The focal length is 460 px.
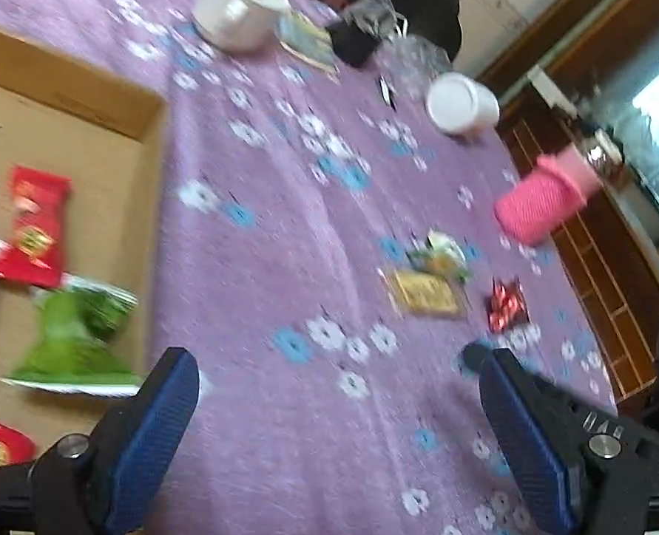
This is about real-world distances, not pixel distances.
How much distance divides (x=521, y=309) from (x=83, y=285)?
0.380 metres

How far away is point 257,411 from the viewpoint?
22.0 centimetres

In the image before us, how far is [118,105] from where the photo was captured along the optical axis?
241mm

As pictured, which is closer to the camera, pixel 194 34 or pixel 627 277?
pixel 194 34

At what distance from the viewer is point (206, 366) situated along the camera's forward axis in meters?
0.217

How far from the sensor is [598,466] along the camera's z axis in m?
0.066

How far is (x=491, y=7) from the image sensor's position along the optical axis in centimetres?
162.2

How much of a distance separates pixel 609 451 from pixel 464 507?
9.15 inches

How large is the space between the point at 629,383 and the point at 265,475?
1.049 m

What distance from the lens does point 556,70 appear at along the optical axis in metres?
1.346

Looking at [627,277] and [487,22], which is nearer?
[627,277]

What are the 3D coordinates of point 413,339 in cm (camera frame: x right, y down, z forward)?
(6.2, 5.3, 33.0)

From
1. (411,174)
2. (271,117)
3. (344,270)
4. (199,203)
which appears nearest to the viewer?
(199,203)

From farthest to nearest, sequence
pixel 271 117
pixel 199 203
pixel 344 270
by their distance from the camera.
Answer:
1. pixel 271 117
2. pixel 344 270
3. pixel 199 203

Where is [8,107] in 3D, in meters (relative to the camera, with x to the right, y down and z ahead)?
(-0.189, -0.089, 0.207)

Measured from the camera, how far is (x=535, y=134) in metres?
1.340

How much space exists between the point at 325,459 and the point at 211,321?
9.4 cm

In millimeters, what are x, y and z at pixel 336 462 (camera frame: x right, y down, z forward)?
(4, 105, 230)

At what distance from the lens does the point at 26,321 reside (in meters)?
0.165

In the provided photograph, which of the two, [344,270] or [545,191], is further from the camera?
[545,191]

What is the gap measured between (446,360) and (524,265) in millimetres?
255

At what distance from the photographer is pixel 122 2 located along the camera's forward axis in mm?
335

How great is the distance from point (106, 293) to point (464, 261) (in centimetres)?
32.6
